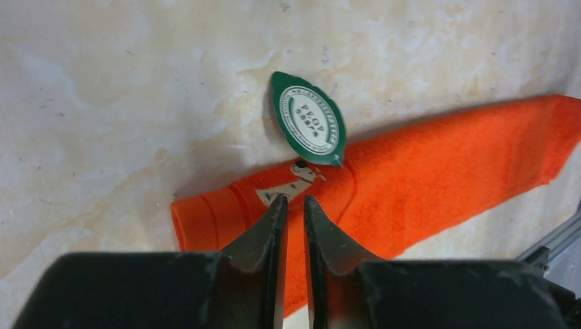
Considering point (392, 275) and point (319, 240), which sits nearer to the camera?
point (392, 275)

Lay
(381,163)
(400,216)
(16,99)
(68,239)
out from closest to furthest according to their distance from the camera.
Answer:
(16,99) < (68,239) < (381,163) < (400,216)

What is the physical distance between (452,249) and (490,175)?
3.64 inches

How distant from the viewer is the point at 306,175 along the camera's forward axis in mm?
179

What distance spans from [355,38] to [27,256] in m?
0.20

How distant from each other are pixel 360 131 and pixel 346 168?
3.5cm

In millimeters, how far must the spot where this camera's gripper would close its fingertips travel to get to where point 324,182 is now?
37

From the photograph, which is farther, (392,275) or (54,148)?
(54,148)

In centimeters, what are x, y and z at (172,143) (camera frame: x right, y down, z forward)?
(-6.1, -1.0, 14.6)

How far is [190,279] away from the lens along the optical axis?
3.2cm

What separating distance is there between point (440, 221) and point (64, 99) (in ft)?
0.99

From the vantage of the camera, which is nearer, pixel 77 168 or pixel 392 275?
pixel 392 275

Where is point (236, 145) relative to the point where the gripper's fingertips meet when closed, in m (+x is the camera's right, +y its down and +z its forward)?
(-0.033, -0.030, 0.015)

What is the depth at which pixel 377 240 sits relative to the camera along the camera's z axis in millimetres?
242

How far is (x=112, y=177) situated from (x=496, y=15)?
322mm

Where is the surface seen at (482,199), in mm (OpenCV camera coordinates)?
(204, 38, 319)

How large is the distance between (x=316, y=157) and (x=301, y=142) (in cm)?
1.2

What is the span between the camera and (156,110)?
138 mm

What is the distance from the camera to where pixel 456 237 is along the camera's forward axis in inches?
13.06

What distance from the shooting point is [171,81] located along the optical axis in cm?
13.9

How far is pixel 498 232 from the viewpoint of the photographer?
39.0cm

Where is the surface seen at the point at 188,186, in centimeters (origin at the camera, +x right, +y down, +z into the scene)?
(-5.7, 1.2, 15.6)

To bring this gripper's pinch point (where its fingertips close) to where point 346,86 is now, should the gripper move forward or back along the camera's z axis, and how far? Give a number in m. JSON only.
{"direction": "forward", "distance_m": 0.044}

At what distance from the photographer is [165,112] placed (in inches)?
5.55

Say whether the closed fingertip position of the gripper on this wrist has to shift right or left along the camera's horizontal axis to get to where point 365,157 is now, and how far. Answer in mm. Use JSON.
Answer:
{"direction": "right", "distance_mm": 47}

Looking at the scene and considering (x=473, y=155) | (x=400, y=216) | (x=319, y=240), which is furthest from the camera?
(x=473, y=155)

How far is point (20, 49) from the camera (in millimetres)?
109
